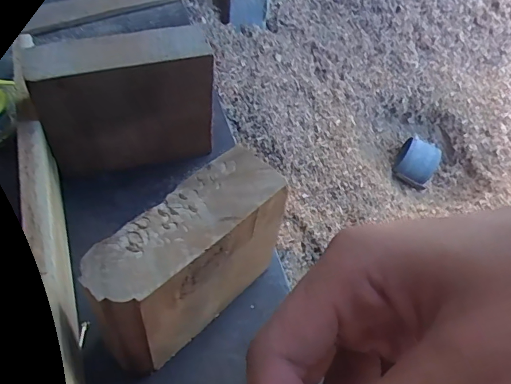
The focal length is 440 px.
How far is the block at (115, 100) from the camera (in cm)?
31.1
